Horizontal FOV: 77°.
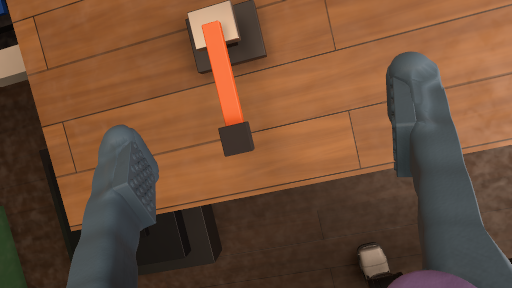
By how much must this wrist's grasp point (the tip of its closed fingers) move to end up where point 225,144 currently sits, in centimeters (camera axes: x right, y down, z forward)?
(-4.8, 1.1, 34.7)

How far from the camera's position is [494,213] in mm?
1271

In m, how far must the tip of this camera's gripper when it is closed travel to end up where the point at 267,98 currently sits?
0.47

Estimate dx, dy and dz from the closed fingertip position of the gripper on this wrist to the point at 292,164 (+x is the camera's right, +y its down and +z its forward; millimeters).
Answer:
(67, 49, 474)

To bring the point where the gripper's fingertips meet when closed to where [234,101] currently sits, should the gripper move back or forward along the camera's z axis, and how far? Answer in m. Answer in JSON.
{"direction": "forward", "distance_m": 0.355}

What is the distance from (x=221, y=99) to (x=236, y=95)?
2.4 cm

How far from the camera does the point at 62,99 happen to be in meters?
0.66

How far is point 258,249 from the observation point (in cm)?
142.5

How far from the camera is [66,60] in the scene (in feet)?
2.14

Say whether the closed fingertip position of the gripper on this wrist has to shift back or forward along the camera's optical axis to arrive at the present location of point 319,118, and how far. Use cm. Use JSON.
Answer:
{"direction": "forward", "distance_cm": 45.8}

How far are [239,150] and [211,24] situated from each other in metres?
0.19

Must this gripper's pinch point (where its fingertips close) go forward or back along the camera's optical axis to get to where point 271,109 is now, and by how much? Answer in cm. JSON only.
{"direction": "forward", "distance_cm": 46.9}

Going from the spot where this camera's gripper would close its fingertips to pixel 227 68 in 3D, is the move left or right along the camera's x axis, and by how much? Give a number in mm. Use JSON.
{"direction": "left", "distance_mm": 45}

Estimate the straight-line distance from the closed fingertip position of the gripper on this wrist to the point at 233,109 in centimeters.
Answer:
36.1

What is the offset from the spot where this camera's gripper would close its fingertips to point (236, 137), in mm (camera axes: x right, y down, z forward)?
(-31, 1, 344)

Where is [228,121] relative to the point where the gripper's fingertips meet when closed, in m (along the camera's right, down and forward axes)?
(-0.044, -0.024, 0.359)

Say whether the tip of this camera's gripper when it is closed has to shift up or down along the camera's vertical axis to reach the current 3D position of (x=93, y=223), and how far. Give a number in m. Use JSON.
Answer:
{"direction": "down", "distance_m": 0.035}

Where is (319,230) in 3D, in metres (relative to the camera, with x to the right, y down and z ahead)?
(0.272, 0.371, 1.377)

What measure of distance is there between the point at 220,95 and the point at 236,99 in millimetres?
26

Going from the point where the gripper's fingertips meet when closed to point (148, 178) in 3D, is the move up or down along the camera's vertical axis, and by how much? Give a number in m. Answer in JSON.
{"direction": "down", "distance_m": 0.024}
